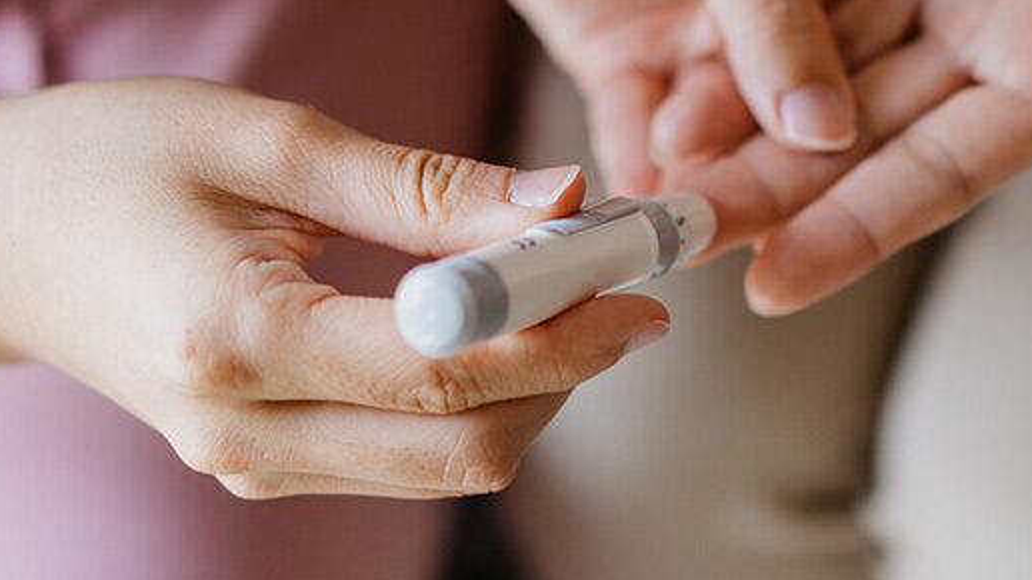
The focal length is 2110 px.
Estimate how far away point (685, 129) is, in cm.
59.1
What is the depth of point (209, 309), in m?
0.45
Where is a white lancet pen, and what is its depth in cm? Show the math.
Location: (547, 271)
Opposite edges: (399, 323), (715, 213)
Size in the image = √((715 - 399)² + (323 - 213)²) = 335 px
Actual size ≈ 7.0 cm
Depth = focal length · actual size / size in the image = 2110 · 7.0 / 335 = 44.1 cm
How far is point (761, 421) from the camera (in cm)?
65.6
